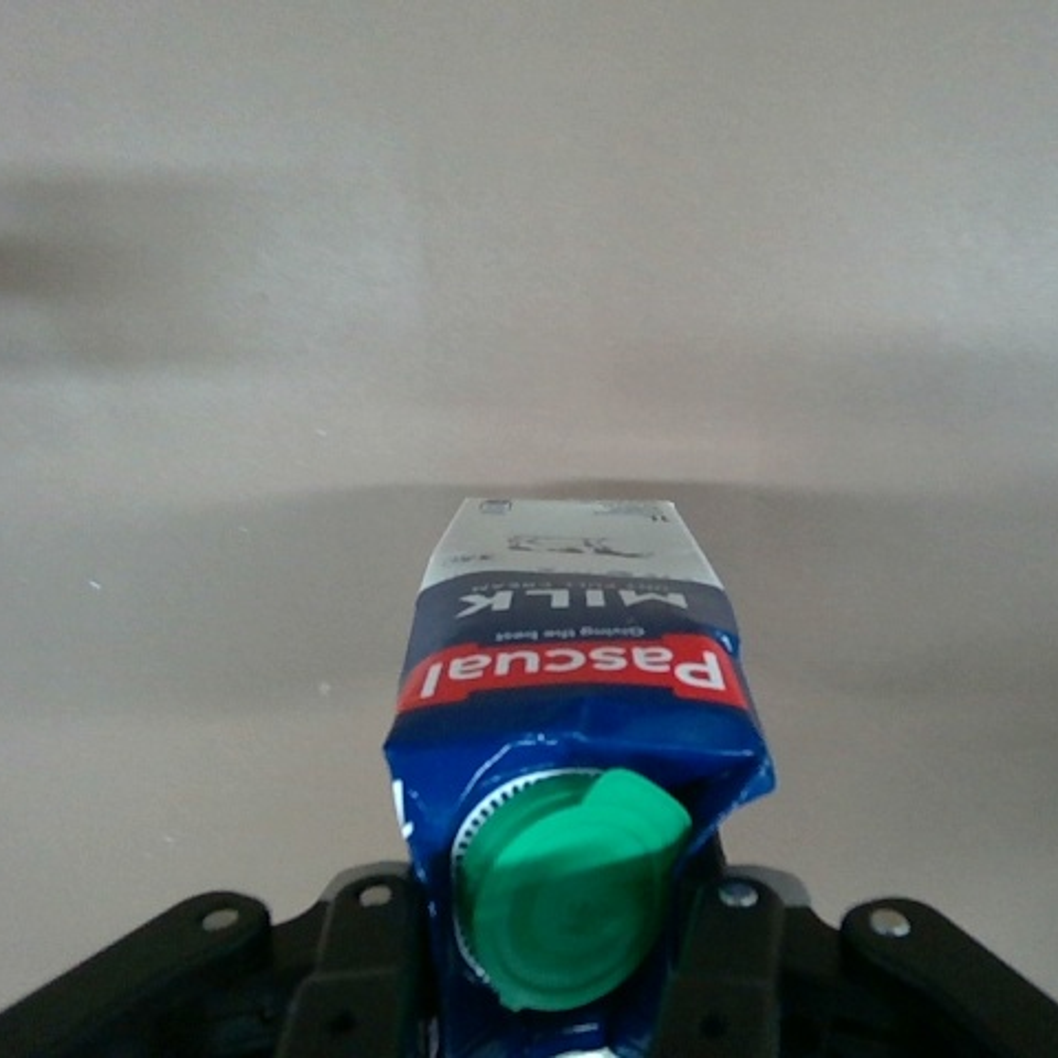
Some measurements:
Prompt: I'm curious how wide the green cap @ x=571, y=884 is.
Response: ~1.4in.

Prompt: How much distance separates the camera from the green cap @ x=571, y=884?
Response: ~4.6in.

